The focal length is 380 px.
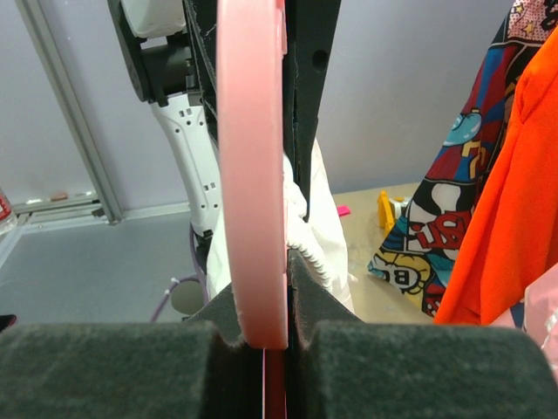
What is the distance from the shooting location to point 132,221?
2.788 ft

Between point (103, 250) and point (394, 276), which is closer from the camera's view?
point (394, 276)

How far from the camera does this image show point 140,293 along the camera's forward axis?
2.182ft

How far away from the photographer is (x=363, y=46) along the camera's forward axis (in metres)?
0.746

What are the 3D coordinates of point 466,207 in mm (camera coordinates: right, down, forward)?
(242, -3, 485)

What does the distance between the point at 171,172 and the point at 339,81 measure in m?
0.411

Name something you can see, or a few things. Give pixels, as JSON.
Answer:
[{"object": "pink hanger", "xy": [252, 157]}]

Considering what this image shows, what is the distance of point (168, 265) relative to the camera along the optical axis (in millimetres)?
720

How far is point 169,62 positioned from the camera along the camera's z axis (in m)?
0.475

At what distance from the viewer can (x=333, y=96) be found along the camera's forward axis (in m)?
0.796

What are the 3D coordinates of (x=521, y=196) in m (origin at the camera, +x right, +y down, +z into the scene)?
(0.261, -0.014, 0.403)

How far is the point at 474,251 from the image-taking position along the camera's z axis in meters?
0.464

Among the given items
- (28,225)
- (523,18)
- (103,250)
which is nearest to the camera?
(523,18)

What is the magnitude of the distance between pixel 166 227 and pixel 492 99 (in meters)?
0.644

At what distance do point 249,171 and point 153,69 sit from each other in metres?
0.472

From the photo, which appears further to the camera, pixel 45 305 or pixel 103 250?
pixel 103 250

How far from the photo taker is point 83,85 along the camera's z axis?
28.08 inches

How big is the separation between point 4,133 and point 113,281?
49.8cm
